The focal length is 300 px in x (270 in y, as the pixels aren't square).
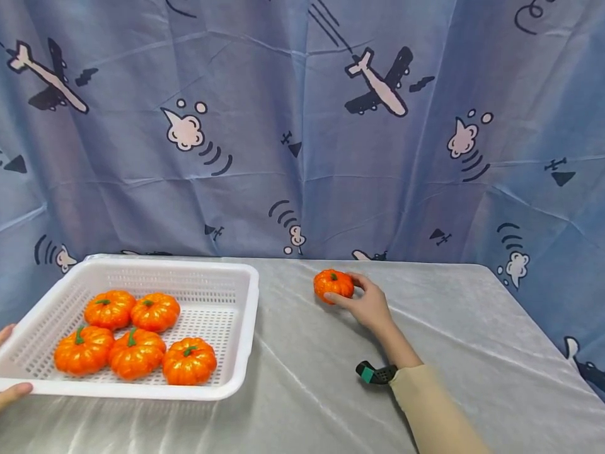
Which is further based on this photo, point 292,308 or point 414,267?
point 414,267

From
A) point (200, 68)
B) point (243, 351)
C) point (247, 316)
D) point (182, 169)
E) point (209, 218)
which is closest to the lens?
point (243, 351)

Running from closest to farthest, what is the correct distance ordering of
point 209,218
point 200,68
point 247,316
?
1. point 247,316
2. point 200,68
3. point 209,218

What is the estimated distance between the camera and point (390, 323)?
532 mm

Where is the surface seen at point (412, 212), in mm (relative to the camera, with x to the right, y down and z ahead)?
(248, -37, 698)

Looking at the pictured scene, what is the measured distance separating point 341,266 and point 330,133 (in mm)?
347

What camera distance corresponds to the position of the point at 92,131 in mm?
562

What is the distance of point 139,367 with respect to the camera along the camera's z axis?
0.46 metres

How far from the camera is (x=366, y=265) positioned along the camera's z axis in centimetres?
74.6

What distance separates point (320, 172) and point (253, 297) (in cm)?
31.4

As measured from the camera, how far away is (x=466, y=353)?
0.57m

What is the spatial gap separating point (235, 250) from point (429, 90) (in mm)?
552

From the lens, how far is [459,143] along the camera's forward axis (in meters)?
0.64

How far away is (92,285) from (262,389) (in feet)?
1.27

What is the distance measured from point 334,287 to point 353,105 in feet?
1.29

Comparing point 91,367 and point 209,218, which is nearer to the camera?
point 91,367

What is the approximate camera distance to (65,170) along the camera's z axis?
0.62 meters

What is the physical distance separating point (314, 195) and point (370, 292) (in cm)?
25.3

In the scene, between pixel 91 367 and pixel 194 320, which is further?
pixel 194 320

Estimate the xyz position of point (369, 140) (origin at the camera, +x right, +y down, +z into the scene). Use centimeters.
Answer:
(13.6, -19.6, 62.2)

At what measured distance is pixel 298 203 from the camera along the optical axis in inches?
26.67

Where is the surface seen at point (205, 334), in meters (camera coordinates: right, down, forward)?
(-0.183, 0.224, 0.560)

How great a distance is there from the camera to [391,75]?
1.848 feet
